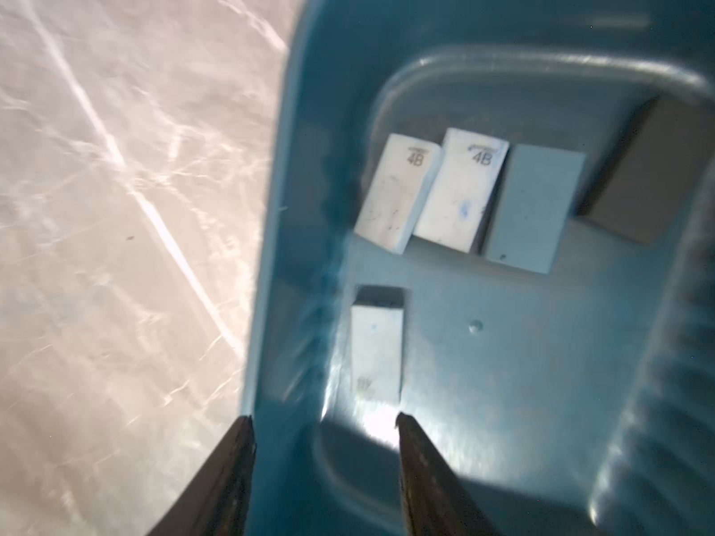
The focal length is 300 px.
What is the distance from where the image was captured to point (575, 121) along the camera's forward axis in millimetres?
129

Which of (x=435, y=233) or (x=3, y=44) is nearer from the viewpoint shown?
(x=435, y=233)

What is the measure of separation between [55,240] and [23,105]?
0.288 ft

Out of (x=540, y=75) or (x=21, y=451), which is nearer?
(x=540, y=75)

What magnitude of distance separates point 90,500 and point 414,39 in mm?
363

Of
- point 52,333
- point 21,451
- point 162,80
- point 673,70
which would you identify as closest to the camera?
point 673,70

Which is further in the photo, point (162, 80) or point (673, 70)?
point (162, 80)

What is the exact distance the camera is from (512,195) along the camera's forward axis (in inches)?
5.05

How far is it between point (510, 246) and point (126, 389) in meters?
0.251

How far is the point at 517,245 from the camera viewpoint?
0.427ft

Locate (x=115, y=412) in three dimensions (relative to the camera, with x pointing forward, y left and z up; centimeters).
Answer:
(20.3, 17.7, -9.9)

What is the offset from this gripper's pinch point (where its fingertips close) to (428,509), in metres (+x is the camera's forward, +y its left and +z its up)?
(-0.024, -0.026, -0.003)

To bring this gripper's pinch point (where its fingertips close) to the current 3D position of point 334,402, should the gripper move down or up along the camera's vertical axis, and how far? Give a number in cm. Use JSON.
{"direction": "down", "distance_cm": 2.0}

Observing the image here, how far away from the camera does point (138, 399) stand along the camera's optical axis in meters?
0.196

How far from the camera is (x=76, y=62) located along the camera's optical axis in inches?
6.60

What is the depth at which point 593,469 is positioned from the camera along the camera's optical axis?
14.7 centimetres

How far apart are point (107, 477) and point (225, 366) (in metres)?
0.147

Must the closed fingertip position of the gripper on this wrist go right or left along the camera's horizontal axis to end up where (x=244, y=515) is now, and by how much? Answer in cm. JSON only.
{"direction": "left", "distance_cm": 2.2}

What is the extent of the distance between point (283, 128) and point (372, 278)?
0.085 m

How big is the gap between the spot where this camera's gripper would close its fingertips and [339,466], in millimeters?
92

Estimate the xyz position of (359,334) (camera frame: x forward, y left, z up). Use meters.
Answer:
(0.149, 0.000, -0.030)

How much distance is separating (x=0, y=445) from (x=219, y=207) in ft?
0.994

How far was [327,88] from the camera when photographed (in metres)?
0.099

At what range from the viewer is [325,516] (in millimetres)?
156

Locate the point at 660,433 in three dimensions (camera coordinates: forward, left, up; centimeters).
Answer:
(13.3, -11.8, -6.0)

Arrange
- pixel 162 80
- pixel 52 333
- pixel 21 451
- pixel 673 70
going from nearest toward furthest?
pixel 673 70 → pixel 162 80 → pixel 52 333 → pixel 21 451

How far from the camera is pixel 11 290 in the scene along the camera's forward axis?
0.674 feet
